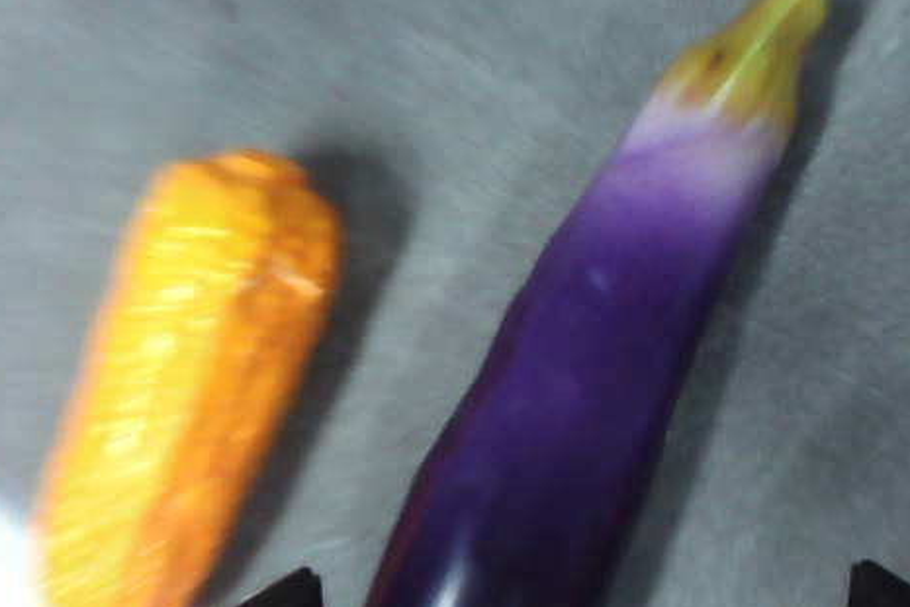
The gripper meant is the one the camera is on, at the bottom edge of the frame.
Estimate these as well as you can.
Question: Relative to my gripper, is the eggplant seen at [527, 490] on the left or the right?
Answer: Left

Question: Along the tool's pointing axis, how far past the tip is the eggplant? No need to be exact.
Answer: About 2 inches

